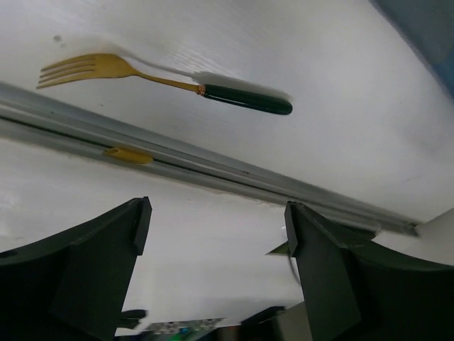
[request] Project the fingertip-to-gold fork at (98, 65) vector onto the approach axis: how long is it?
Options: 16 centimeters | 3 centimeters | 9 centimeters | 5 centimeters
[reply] 9 centimeters
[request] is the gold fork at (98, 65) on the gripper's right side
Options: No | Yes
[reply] No
